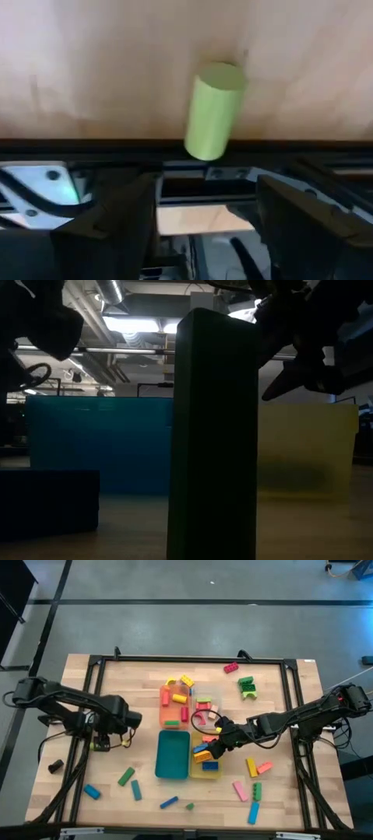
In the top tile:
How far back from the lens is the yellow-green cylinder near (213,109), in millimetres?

150

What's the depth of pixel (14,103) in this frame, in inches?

6.0

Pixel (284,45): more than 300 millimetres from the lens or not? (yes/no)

no

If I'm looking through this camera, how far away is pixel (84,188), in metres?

0.187

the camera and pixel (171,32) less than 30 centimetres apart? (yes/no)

yes

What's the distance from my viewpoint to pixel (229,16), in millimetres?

134

